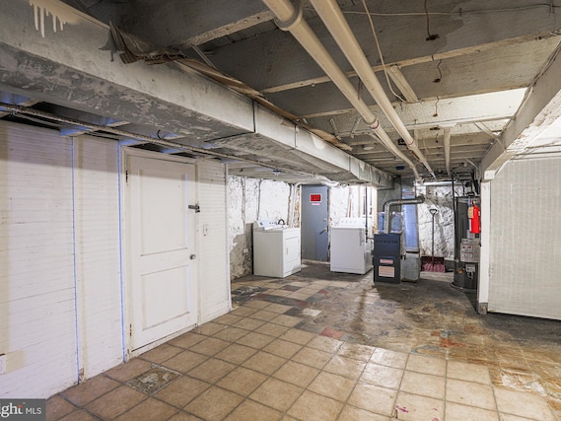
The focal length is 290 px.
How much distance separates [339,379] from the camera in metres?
2.20

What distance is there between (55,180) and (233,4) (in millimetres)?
1946

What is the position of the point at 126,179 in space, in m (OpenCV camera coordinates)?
(-1.35, -0.27, 2.63)

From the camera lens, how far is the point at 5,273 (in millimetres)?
1933

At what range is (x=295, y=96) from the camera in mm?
2036

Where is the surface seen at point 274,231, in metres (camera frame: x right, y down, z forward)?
(-0.10, 0.38, 5.38)

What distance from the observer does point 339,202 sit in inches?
278

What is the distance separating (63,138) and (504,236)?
452cm

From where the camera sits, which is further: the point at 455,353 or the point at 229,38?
the point at 455,353

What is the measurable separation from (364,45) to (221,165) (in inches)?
103

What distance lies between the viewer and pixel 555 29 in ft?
3.32

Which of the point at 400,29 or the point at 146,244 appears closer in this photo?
the point at 400,29

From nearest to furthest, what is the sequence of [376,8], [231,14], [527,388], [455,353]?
[231,14], [376,8], [527,388], [455,353]

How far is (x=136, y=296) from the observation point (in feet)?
8.85

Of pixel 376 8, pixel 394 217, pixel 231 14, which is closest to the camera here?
pixel 231 14

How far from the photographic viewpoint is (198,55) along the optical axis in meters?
1.62

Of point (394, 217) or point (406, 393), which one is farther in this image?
point (394, 217)

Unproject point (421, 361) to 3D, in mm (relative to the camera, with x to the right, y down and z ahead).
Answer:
(1191, 1270, 2413)

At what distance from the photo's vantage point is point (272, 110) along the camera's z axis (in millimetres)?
1990

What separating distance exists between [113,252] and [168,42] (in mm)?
1975

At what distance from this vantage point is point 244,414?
187cm

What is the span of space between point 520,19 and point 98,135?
2697 millimetres

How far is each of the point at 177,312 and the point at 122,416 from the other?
1199 mm
